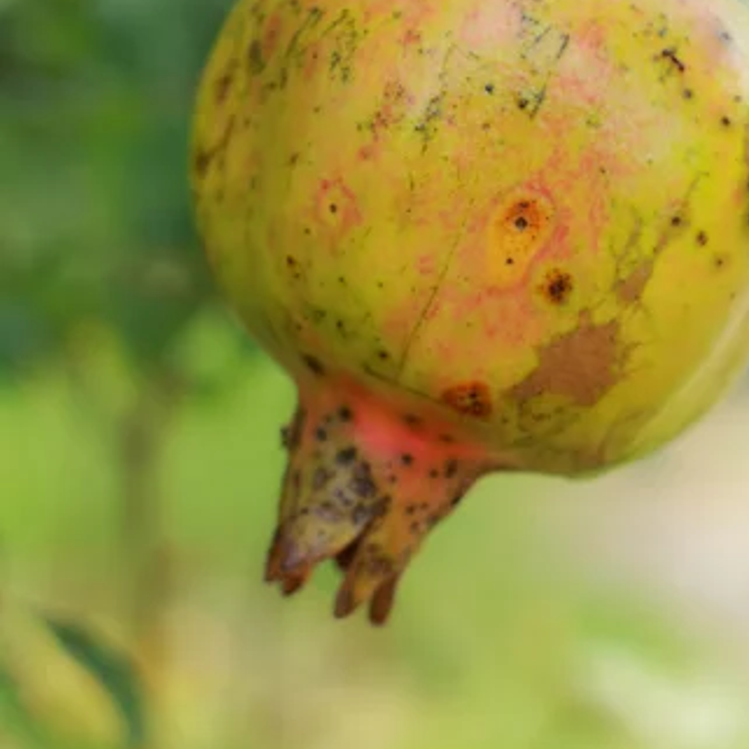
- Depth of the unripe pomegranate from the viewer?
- 409 mm
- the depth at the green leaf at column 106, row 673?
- 540 mm
